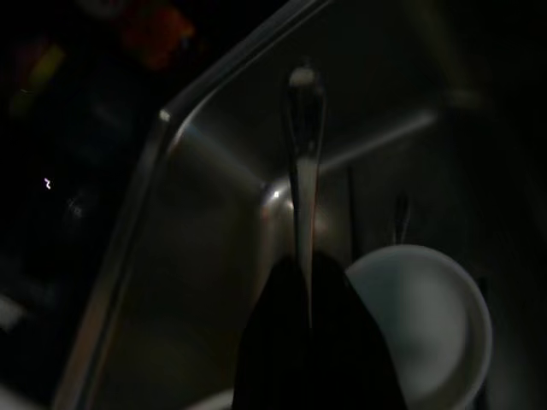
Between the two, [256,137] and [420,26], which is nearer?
[420,26]

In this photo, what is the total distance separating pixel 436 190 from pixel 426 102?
0.372ft

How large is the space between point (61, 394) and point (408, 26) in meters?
0.434

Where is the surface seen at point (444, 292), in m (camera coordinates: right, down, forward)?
(0.138, 0.075, 0.289)

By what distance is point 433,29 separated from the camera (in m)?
0.345

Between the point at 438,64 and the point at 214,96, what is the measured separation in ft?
0.840

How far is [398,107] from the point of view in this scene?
43.6cm

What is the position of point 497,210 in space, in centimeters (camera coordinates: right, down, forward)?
(21.8, 0.8, 34.7)

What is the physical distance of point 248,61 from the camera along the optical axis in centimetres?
39.0

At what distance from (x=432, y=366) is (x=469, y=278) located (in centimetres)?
7.6

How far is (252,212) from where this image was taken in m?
0.485

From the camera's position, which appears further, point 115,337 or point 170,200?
point 170,200

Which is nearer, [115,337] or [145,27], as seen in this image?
[115,337]

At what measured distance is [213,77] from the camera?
0.407m

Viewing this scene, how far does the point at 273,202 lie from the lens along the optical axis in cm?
49.6

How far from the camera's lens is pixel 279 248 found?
1.536 ft

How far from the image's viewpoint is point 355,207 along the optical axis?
0.454m

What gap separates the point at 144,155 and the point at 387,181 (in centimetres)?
29.4

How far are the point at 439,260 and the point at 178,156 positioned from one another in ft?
0.974

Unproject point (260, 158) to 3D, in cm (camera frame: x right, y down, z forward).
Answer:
(-2.5, -6.1, 47.8)

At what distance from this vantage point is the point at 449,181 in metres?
0.393
